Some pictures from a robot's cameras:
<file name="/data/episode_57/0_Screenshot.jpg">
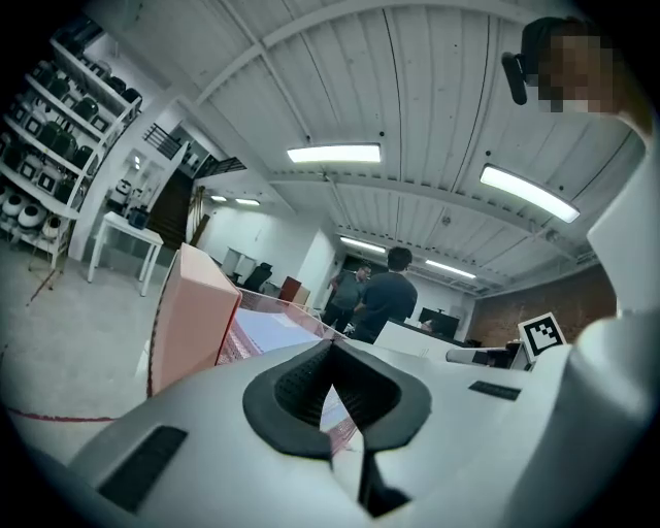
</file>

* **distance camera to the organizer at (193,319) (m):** 0.1
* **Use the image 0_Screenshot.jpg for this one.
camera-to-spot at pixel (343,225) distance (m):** 4.2
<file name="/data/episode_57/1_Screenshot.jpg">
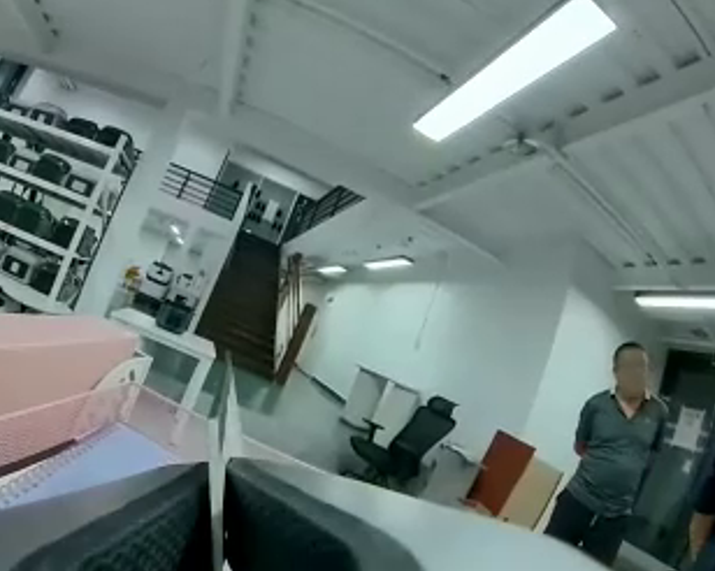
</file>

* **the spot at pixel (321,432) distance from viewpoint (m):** 3.7
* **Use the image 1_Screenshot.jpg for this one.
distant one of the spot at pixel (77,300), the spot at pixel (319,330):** spot at pixel (319,330)
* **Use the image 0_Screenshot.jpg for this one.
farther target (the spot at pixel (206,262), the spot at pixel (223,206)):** spot at pixel (223,206)
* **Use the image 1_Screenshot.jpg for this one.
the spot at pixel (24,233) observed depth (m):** 1.8
